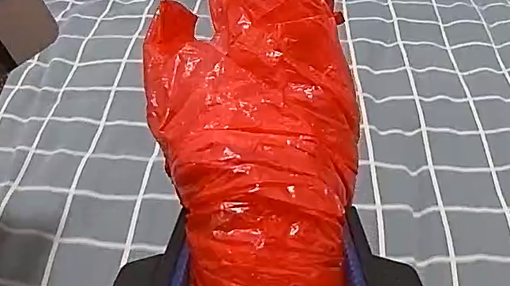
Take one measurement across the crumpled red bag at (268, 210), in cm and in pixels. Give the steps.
Physical size ≈ 3.9 cm
Edges: (186, 223), (352, 197)
Size in pixels = √((352 - 186)² + (223 - 197)²) = 168 px
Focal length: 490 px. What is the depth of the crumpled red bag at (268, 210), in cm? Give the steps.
Depth = focal length · physical size / size in pixels = 490 · 3.9 / 168 = 11.4 cm
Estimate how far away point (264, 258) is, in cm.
9.6
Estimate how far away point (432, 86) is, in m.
0.39
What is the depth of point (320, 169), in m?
0.11
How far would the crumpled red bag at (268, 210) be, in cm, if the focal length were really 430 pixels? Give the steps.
Depth = focal length · physical size / size in pixels = 430 · 3.9 / 168 = 10.0 cm
